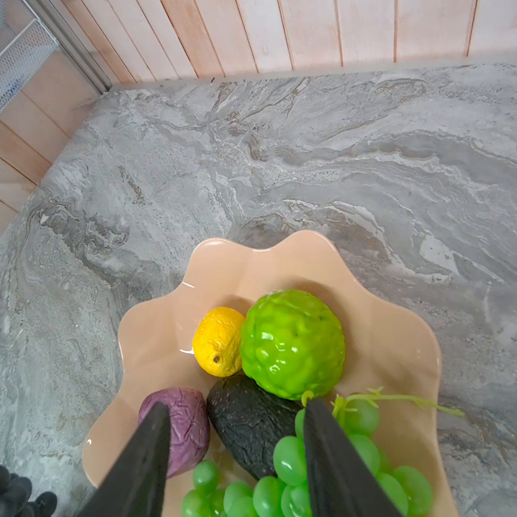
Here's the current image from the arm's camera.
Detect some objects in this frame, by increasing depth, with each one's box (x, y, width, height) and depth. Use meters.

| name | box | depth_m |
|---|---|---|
| green round fruit | [274, 436, 33, 50] | 0.150 |
| green round fruit | [342, 399, 38, 38] | 0.156 |
| green round fruit | [223, 481, 30, 33] | 0.185 |
| green round fruit | [240, 289, 106, 111] | 0.195 |
| black avocado | [206, 373, 96, 107] | 0.210 |
| green round fruit | [192, 460, 27, 34] | 0.214 |
| yellow lemon | [193, 307, 52, 71] | 0.238 |

